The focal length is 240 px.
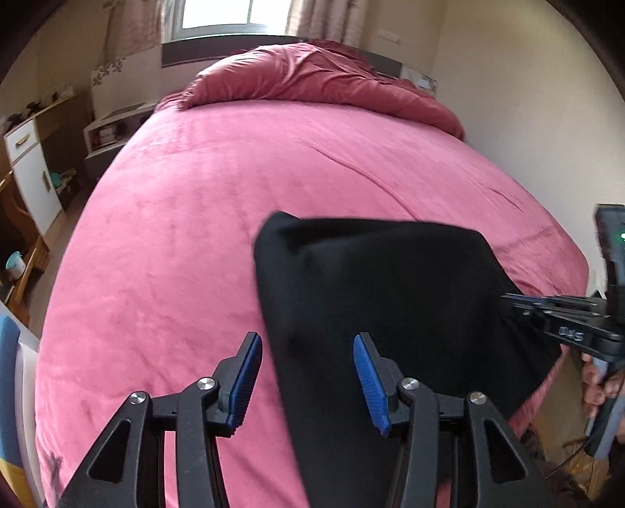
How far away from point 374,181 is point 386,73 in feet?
6.342

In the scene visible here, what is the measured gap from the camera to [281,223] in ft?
0.738

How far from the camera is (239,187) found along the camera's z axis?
356 millimetres

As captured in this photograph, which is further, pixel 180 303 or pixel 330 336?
pixel 180 303

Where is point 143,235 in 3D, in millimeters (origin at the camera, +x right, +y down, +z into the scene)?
(-228, -50, 274)

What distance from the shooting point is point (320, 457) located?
124 mm

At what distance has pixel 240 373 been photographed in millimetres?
80

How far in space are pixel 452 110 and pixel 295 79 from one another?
1.712m

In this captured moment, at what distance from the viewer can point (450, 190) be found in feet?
1.564

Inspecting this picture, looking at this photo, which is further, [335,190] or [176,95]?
[176,95]

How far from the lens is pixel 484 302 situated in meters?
0.195

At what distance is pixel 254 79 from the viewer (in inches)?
29.70

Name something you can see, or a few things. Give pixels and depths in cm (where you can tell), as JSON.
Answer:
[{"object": "crumpled red duvet", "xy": [312, 74], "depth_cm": 83.2}, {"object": "window", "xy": [234, 14]}, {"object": "pale wall", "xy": [527, 117]}, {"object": "pink bed", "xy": [195, 234], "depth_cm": 28.3}, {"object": "white cabinet", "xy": [31, 171]}]

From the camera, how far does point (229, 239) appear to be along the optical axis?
28.3 centimetres

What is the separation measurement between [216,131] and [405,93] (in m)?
1.092

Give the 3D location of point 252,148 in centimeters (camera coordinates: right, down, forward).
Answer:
(-11.9, -26.6, 45.8)

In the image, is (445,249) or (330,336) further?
(445,249)

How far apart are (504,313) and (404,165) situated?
0.447 metres
